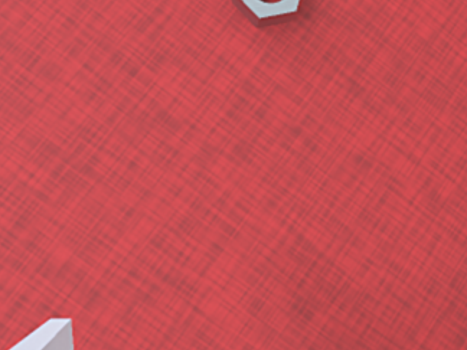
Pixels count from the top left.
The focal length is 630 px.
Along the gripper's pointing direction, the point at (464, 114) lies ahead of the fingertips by fifteen centimetres.
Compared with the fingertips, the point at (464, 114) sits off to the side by six centimetres right.
